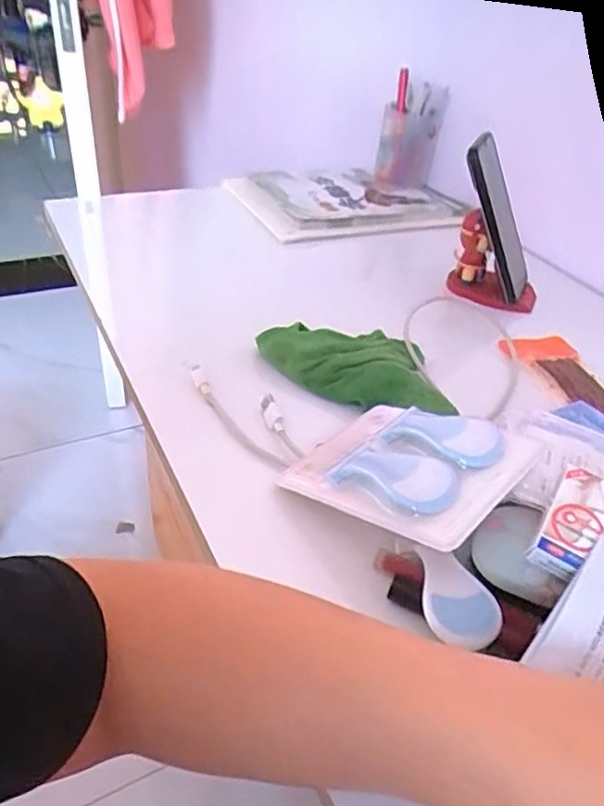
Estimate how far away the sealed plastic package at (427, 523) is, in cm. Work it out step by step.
Edge pixels: (279, 483), (538, 445)
Real size ≈ 16.0 cm
Apparent size = √((538 − 279)² + (483 − 445)²) = 262 px
Focal length ≈ 610 px
Depth = focal length × real size ÷ apparent size = 610 × 16.0 ÷ 262 = 37.3 cm
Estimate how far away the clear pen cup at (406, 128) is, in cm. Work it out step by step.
Edge pixels: (423, 80), (394, 187)
Real size ≈ 15.8 cm
Apparent size = √((423 − 394)² + (187 − 80)²) = 111 px
Depth = focal length × real size ÷ apparent size = 610 × 15.8 ÷ 111 = 86.8 cm
